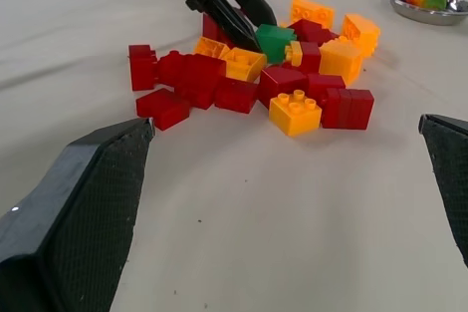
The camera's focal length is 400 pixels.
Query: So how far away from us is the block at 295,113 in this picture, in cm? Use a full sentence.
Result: The z-distance from the camera to the block at 295,113 is 32cm.
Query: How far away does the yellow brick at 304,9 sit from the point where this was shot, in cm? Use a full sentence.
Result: The depth of the yellow brick at 304,9 is 51cm.
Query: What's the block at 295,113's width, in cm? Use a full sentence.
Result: The estimated width of the block at 295,113 is 4cm.
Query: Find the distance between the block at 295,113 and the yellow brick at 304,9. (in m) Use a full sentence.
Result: From the block at 295,113 to the yellow brick at 304,9 it is 0.23m.
